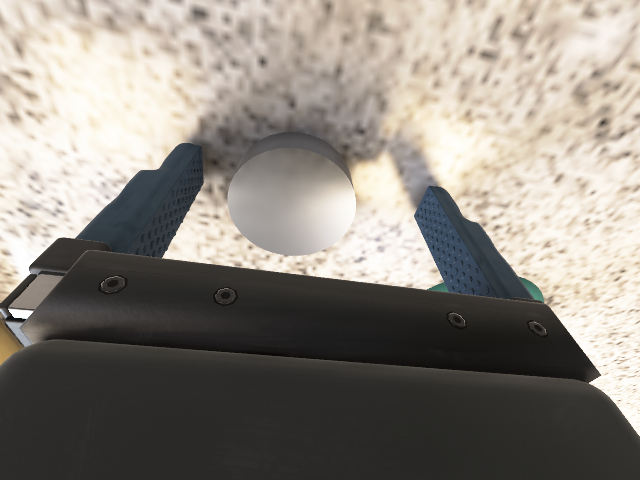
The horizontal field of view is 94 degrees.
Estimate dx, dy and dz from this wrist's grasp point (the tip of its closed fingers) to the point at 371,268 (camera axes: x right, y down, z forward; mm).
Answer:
(35, 47, 43)

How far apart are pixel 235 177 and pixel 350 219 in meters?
0.057

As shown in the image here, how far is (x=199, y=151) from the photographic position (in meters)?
0.133

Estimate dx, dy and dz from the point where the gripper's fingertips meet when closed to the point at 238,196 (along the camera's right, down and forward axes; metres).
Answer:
(-0.036, 0.008, -0.015)

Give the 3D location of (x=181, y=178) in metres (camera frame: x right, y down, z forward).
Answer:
(-0.053, -0.024, 0.115)

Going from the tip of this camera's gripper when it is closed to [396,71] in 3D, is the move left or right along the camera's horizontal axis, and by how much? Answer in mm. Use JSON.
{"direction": "right", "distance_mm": 32}

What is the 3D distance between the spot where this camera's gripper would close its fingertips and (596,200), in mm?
154

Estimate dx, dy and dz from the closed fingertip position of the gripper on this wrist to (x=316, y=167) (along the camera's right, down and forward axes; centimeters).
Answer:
(0.0, -0.3, -2.3)

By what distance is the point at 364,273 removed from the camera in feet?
0.642

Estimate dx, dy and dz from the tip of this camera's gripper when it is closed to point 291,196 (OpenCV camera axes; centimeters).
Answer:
(-1.2, 0.8, -1.4)

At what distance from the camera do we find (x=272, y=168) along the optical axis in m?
0.127

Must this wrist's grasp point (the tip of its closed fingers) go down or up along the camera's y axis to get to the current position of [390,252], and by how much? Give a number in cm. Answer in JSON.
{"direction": "down", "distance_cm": 3.6}

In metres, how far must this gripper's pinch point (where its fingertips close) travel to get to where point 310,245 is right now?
0.032

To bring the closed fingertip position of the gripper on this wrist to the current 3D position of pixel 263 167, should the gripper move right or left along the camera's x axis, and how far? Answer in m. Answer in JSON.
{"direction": "left", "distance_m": 0.023}

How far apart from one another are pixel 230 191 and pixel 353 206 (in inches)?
2.23

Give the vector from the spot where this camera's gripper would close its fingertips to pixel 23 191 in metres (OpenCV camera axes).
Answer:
(-0.149, 0.004, 0.001)

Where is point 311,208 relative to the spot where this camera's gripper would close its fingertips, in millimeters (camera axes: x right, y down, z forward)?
(-3, 13, -10)

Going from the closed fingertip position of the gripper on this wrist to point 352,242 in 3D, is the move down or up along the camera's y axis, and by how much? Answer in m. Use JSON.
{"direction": "down", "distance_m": 0.030}

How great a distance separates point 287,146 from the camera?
0.123 metres

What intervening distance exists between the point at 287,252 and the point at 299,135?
0.059 m
